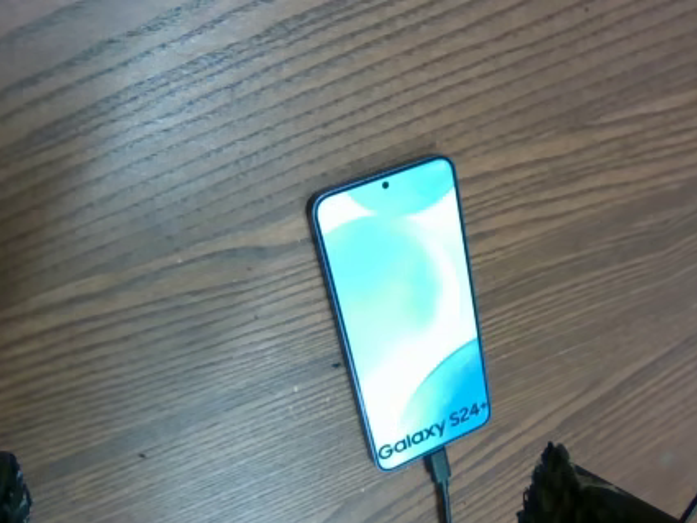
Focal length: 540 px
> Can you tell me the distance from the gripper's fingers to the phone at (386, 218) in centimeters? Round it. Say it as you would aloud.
Eighteen centimetres
